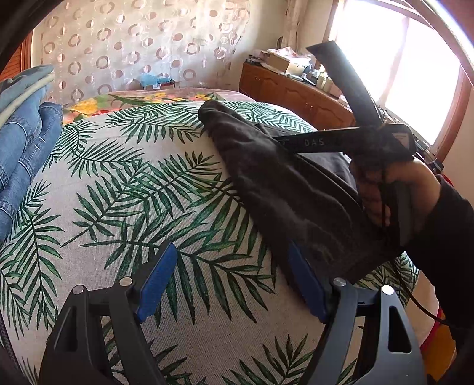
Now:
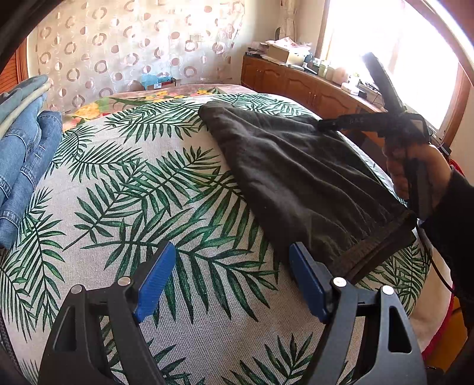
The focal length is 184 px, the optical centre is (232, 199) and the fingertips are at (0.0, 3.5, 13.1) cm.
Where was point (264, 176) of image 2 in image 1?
[264, 185]
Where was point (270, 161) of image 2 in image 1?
[270, 171]
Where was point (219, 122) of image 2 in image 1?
[222, 129]
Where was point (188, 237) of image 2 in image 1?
[190, 240]
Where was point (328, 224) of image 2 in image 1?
[323, 234]
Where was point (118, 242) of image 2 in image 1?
[119, 242]
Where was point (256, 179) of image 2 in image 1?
[256, 188]
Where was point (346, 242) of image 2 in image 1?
[339, 252]
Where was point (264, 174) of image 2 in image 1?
[264, 184]
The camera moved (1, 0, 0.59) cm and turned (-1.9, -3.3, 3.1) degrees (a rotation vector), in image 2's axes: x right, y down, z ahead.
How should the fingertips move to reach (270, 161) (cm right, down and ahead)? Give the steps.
Match in image 1: (270, 171)
Lens distortion: too large to triangulate
Depth ≈ 18.4 cm
Right of the camera ≈ 3.9 cm
Down from the camera ≈ -4.0 cm
Offset = (right, down, depth) − fingertips = (3.9, -4.0, 18.4) − (0.0, 3.5, 13.1) = (3.9, -7.5, 5.3) cm
Between the fingers? no
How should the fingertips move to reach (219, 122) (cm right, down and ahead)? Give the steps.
Match in image 1: (222, 129)
Lens distortion: too large to triangulate
Depth ≈ 22.1 cm
Right of the camera ≈ -1.7 cm
Down from the camera ≈ -10.0 cm
Offset = (right, down, depth) − fingertips = (-1.7, -10.0, 22.1) − (0.0, 3.5, 13.1) = (-1.7, -13.5, 9.0) cm
Between the fingers? no
